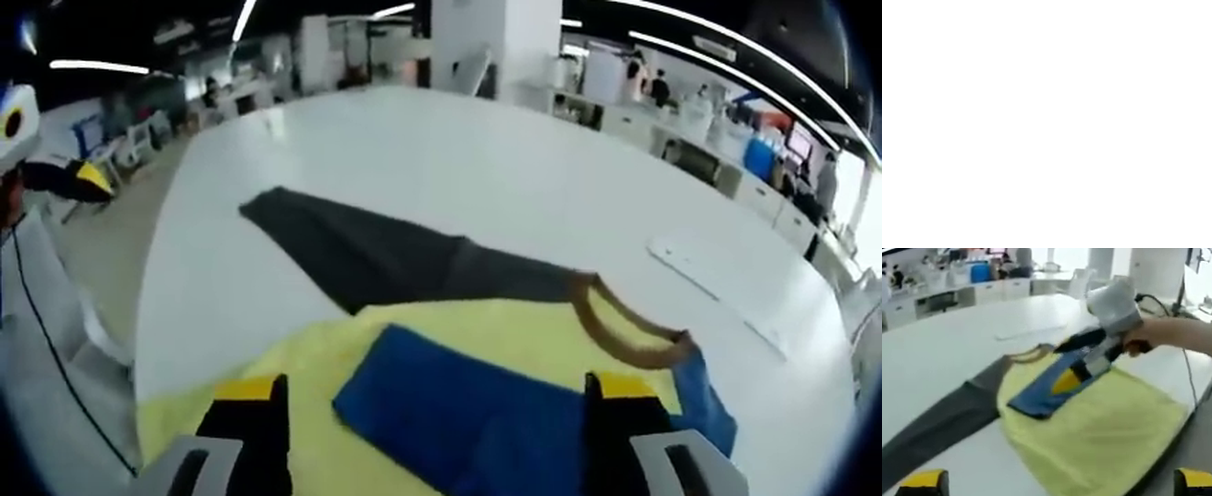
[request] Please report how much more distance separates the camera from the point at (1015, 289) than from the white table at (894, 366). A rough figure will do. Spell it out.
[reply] two hundred one centimetres
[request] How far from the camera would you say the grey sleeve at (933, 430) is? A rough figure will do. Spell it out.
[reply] thirty-one centimetres
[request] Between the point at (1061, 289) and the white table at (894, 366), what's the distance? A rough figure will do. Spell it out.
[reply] two hundred fifty-nine centimetres
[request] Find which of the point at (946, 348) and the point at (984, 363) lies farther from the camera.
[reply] the point at (946, 348)
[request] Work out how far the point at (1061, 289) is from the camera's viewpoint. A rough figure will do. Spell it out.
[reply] two hundred seventy centimetres
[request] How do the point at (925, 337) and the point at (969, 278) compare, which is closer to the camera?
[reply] the point at (925, 337)
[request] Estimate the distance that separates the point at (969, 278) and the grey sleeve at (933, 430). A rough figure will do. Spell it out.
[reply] two hundred forty-nine centimetres
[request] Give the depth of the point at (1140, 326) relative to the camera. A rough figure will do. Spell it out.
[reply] twenty-eight centimetres
